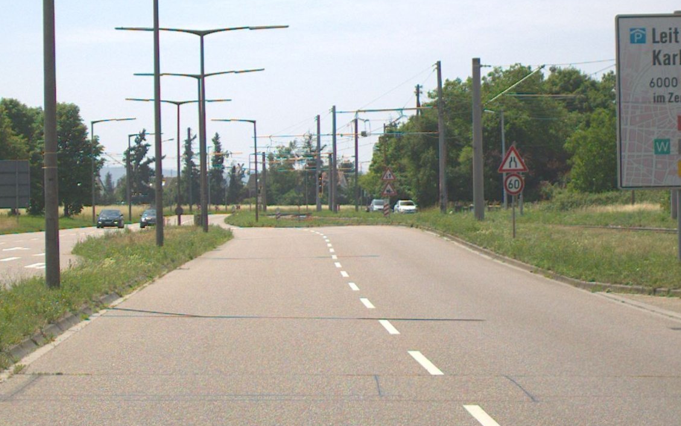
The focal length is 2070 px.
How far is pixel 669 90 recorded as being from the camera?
126 ft

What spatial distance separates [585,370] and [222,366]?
3444mm

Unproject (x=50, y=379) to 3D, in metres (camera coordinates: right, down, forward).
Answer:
(-2.53, 1.44, 17.99)

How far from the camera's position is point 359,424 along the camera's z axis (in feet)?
47.8

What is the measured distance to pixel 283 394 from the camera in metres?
16.9

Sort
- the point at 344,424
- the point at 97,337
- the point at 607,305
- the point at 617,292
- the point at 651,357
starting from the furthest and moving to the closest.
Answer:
the point at 617,292 → the point at 607,305 → the point at 97,337 → the point at 651,357 → the point at 344,424

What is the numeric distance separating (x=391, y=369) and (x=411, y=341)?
4.17 meters

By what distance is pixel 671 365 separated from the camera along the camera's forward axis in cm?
2047

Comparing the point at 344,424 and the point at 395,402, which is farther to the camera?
the point at 395,402

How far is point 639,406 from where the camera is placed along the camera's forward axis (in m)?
16.1

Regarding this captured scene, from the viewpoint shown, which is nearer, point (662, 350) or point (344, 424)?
point (344, 424)

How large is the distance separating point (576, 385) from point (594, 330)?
26.6 feet

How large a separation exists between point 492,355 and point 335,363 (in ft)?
6.62

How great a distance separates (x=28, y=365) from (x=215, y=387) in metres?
2.42

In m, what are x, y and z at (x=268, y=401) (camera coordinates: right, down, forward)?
(-0.57, 1.48, 16.27)

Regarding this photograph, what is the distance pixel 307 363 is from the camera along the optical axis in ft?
65.9

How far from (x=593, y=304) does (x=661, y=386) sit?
1415cm

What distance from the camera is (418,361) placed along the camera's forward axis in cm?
2066

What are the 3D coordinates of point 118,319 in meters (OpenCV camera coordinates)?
(-2.95, 1.40, 27.40)

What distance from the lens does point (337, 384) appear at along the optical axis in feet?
58.4

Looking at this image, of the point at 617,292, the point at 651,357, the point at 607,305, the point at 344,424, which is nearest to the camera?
the point at 344,424

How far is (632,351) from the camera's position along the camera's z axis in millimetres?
22319

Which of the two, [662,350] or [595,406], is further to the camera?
[662,350]
